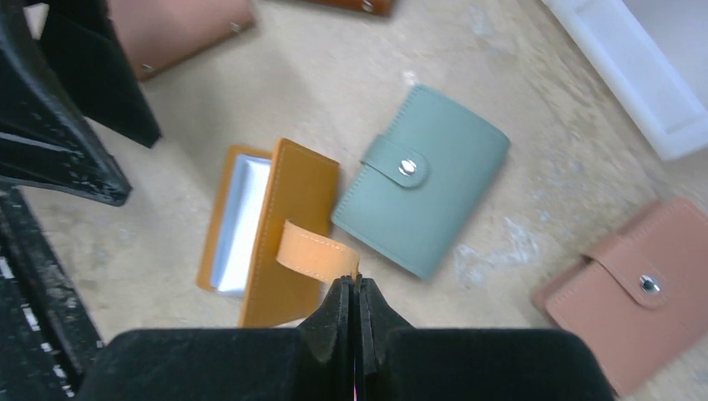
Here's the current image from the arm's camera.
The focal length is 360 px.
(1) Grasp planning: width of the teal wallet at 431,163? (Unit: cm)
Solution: Roughly 7.5 cm.
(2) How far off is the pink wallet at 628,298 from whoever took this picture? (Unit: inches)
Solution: Roughly 8.1 in.
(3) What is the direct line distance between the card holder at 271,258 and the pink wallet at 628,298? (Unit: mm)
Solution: Roughly 203 mm.
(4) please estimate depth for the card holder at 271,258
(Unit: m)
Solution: Roughly 0.192 m.
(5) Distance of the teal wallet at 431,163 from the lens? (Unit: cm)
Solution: Roughly 22.5 cm.
